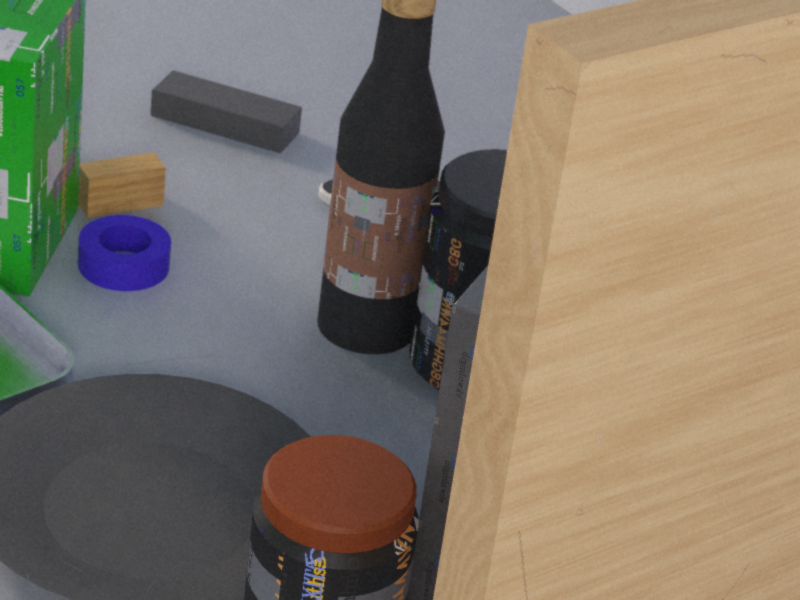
Estimate depth: the bottle at <383, 189>.
[A] 121.0 centimeters
[B] 204.7 centimeters
[A]
Find which of the point at <635, 478> and the block at <226, 111> lies farther from the camera.
[A] the point at <635, 478>
[B] the block at <226, 111>
[B]
How far does the point at <155, 549> lie from the point of view of this shot?
[A] 57.2 centimeters
[B] 110.3 centimeters
[B]
If I'm looking through this camera, how far away is the point at <357, 170>?
[A] 214.0 centimeters
[B] 121.0 centimeters
[B]
Tell me how far into the scene the point at <92, 254> sits, measured from the camera.
[A] 239.7 centimeters
[B] 129.3 centimeters
[B]
Guess how far the point at <386, 146> is from the lens.
[A] 415.7 centimeters
[B] 119.6 centimeters
[C] 774.9 centimeters
[D] 223.0 centimeters
[B]
How far away does the point at <65, 406> sit from the point where this was shot?
[A] 41.8 centimeters
[B] 117.4 centimeters
[C] 70.0 centimeters
[B]
What's the camera depth reading for the point at <98, 538>?
[A] 21.2 centimeters
[B] 36.8 centimeters
[C] 63.7 centimeters
[D] 110.5 centimeters
[D]
